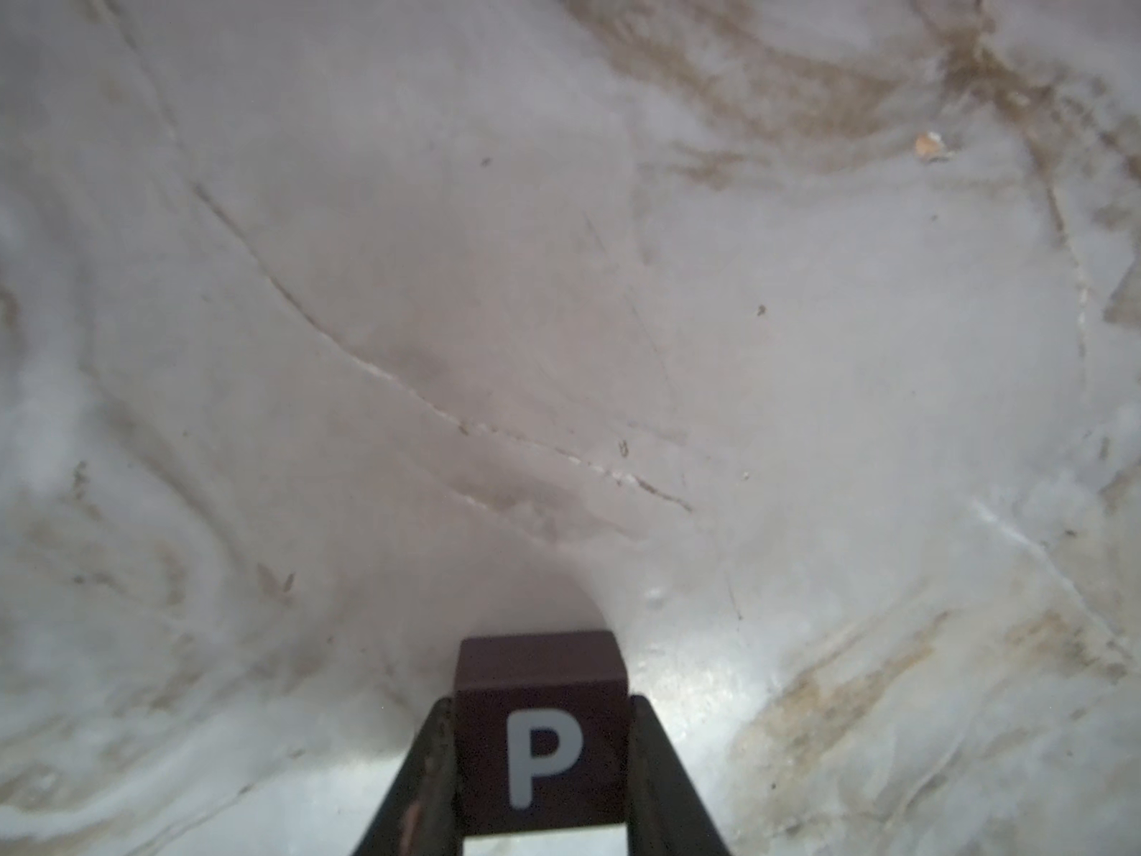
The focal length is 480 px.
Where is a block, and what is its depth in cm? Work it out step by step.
Pixel: (539, 687)
Edge pixels: (455, 737), (628, 727)
Size in the image = √((628 - 455)² + (737 - 727)²) = 173 px
Actual size ≈ 2.9 cm
Depth = focal length × actual size / size in the image = 480 × 2.9 / 173 = 8.0 cm
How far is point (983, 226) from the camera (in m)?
0.092
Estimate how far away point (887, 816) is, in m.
0.111
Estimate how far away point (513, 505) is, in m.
0.089
